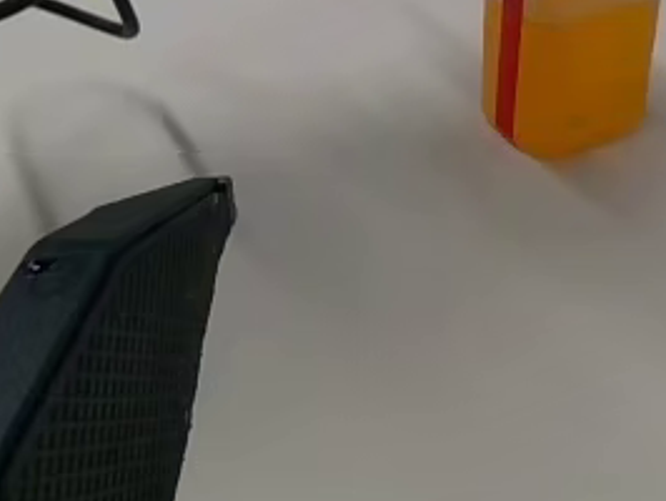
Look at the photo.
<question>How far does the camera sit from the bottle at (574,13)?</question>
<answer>30.8 cm.</answer>
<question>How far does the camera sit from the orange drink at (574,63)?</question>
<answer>32.2 cm.</answer>
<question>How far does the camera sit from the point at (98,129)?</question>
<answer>37.5 cm.</answer>
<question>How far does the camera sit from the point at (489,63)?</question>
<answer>34.0 cm.</answer>
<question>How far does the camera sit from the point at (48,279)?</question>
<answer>7.7 cm.</answer>
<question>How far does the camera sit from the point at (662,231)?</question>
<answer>31.2 cm.</answer>
